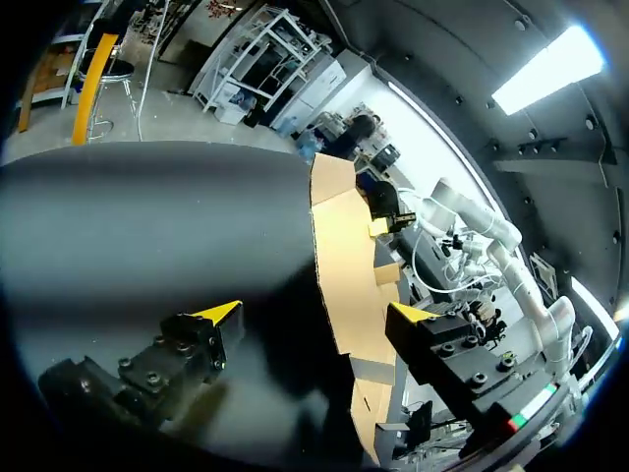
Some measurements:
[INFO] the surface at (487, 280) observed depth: 1.32 m
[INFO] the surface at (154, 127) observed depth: 1.34 m
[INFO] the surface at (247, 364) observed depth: 0.18 m
